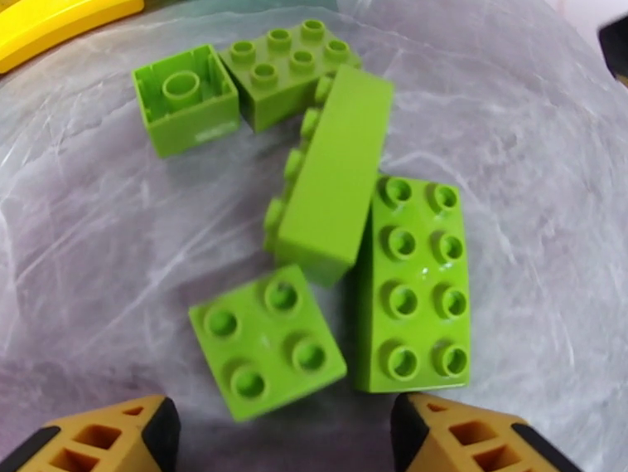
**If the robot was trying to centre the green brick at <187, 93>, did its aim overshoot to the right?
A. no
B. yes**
B. yes

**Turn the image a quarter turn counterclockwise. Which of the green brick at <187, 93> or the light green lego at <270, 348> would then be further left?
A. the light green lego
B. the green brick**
B. the green brick

